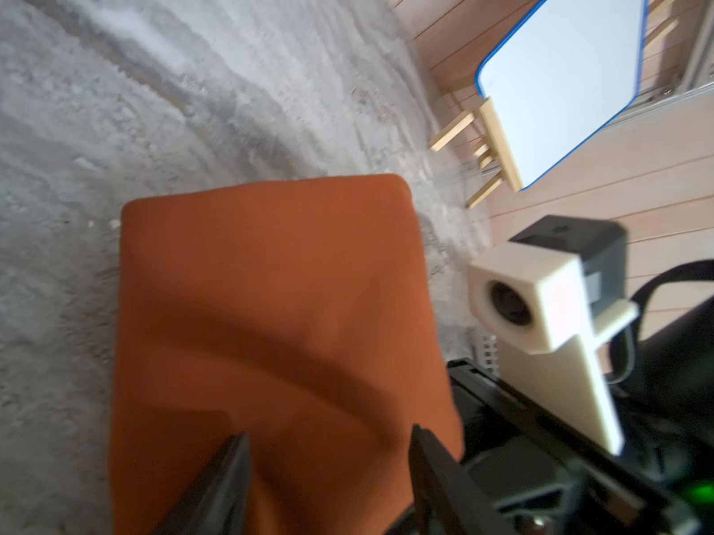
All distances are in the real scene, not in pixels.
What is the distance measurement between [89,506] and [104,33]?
6.35 inches

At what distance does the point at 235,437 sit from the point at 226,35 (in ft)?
0.634

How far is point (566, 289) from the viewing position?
91 millimetres

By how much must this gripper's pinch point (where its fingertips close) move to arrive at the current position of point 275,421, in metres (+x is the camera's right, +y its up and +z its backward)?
(-0.017, 0.007, 0.004)

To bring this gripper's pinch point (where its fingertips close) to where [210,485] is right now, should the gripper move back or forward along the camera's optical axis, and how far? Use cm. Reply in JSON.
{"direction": "back", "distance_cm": 2.7}

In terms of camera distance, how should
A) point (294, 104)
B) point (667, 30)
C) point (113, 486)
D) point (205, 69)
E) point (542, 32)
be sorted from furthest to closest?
point (667, 30)
point (542, 32)
point (294, 104)
point (205, 69)
point (113, 486)

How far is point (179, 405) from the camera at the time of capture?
0.269ft

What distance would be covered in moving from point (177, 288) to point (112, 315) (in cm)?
3.5

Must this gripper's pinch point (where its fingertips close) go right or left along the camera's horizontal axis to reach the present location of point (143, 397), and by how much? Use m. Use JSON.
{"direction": "left", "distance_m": 0.052}

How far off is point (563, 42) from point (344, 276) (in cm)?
47.9

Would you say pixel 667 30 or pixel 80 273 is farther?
pixel 667 30

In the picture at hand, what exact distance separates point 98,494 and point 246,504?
0.165 ft

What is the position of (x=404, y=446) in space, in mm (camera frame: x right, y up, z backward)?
(15, -54, -98)

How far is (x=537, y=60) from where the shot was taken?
0.406 m

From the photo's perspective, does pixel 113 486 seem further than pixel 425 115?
No

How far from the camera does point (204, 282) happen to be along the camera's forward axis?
0.090m

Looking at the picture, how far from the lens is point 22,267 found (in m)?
0.081

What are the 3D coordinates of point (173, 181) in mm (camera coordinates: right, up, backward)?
(-81, 35, -125)

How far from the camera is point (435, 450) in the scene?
8.3 cm

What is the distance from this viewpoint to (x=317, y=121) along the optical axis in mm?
225

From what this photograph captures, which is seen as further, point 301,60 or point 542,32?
point 542,32

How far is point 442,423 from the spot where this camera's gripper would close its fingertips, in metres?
0.041

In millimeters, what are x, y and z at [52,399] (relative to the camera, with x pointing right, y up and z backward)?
(-92, -37, -81)

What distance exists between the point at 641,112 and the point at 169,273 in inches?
35.52

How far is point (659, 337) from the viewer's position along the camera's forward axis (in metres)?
0.160

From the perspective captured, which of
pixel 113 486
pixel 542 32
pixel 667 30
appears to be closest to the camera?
pixel 113 486

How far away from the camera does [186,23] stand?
146 mm
